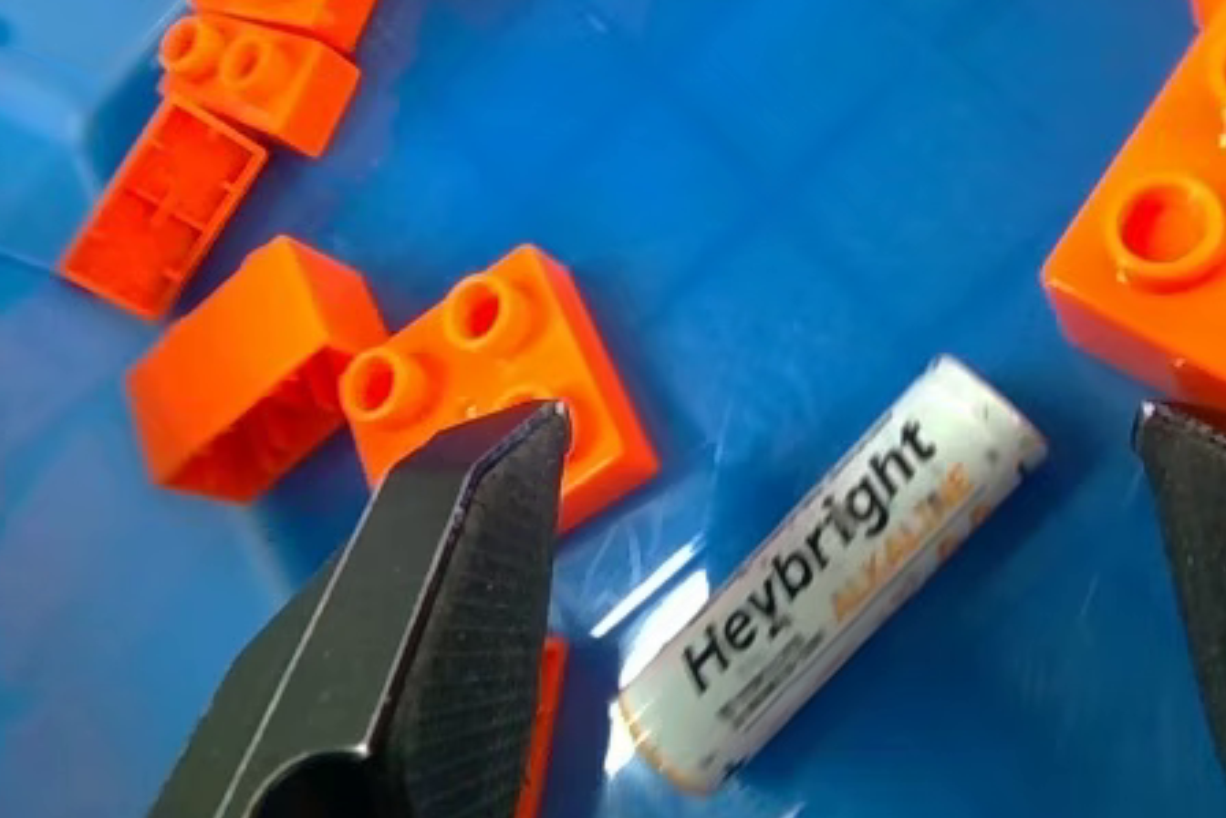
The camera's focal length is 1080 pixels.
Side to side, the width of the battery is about 1.4 centimeters.
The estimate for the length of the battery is 5.0 centimeters.
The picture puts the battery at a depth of 10.5 centimeters.
